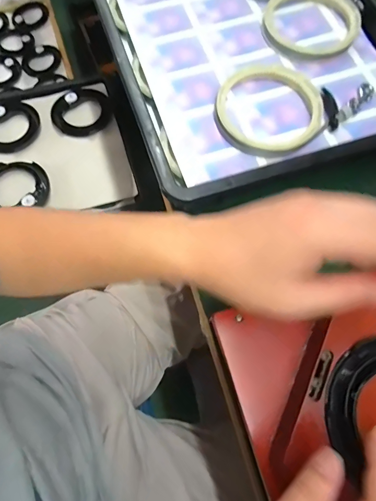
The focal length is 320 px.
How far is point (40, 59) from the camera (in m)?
1.073
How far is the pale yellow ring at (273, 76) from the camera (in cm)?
38.3
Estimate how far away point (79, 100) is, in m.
0.705
